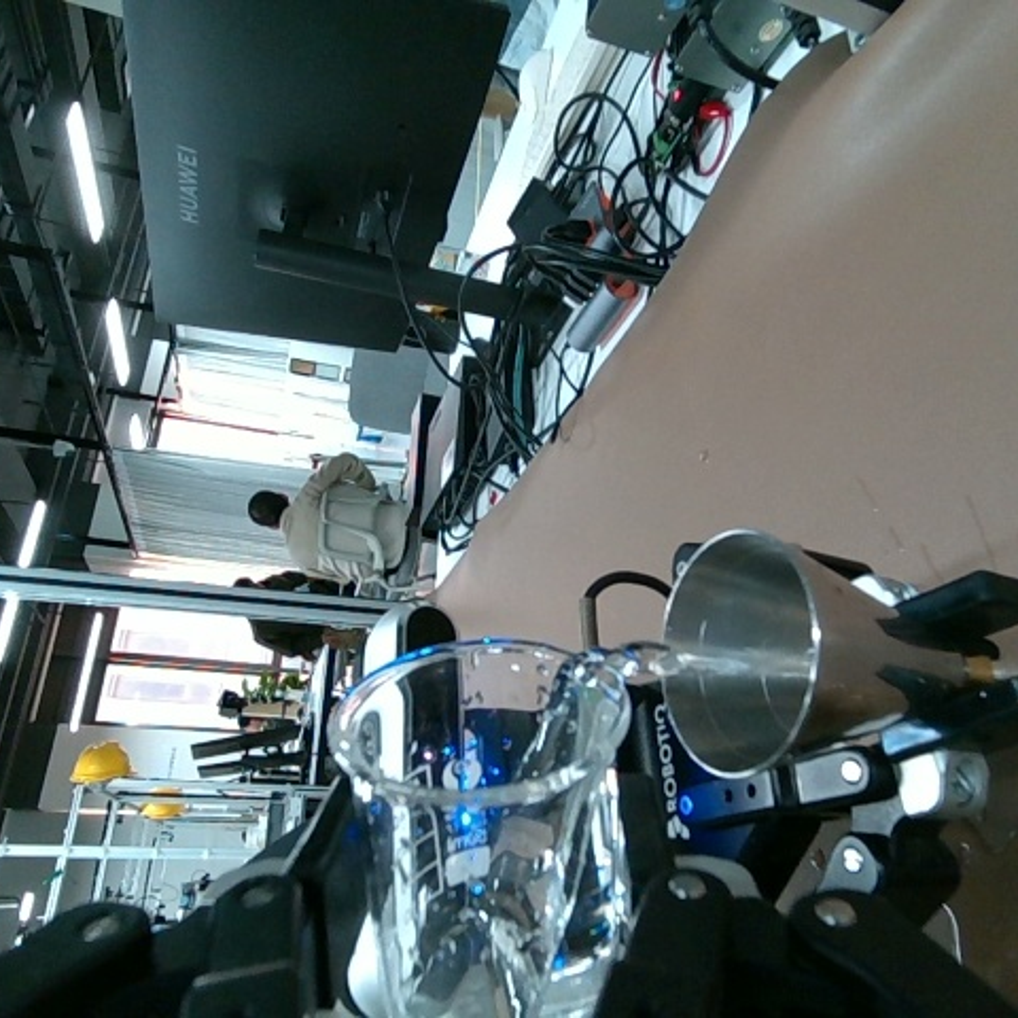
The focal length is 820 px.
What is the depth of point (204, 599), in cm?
128.1
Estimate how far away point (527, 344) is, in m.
0.987
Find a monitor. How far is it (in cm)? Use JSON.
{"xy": [291, 170], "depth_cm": 83.2}
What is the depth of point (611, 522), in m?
0.675
